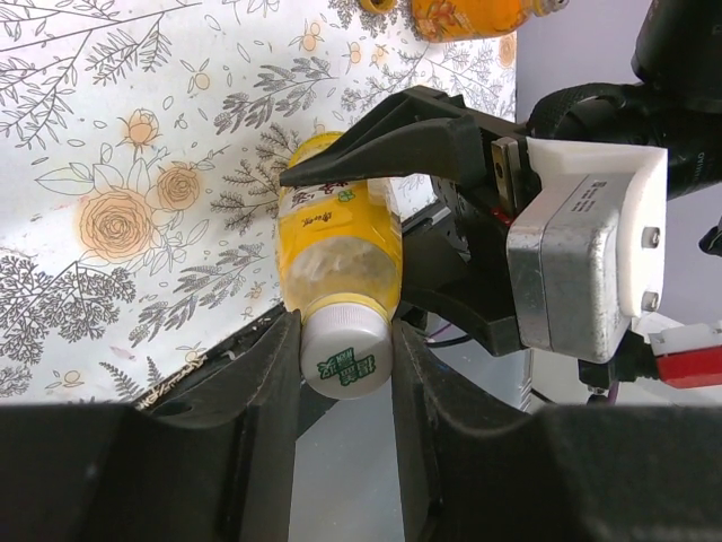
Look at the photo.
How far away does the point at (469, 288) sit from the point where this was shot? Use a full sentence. Seen from the camera, the point at (469, 288) lies at a depth of 205 millimetres.
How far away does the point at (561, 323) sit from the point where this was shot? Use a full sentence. Seen from the camera, the point at (561, 323) lies at a depth of 118 millimetres.
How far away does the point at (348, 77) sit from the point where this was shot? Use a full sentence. Seen from the camera, the point at (348, 77) lies at a depth of 342 millimetres.
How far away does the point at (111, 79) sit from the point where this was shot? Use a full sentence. Seen from the camera, the point at (111, 79) lies at a depth of 227 millimetres.
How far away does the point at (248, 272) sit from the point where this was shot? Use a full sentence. Seen from the camera, the point at (248, 272) lies at a depth of 322 millimetres.
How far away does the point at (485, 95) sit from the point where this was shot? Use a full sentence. Seen from the camera, the point at (485, 95) lies at a depth of 496 millimetres.
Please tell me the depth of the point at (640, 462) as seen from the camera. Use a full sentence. Looking through the camera, the point at (640, 462) is about 31 millimetres away.
